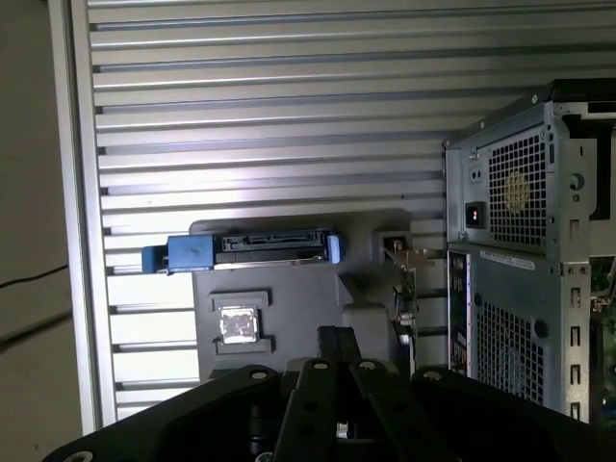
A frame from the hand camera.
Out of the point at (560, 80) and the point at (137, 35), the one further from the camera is the point at (137, 35).
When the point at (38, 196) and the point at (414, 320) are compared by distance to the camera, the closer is the point at (414, 320).
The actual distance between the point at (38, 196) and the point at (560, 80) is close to 1372 millimeters.
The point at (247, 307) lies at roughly 363 millimeters from the camera.
